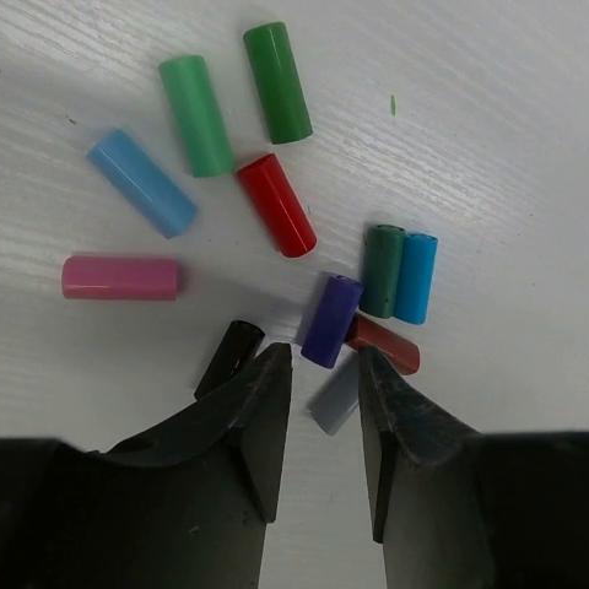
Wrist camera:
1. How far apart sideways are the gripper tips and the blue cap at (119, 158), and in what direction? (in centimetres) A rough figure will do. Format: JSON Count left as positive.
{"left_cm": 5}
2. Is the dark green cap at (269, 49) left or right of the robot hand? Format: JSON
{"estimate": "left"}
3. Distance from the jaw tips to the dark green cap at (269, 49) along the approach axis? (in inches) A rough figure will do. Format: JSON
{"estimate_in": 2}
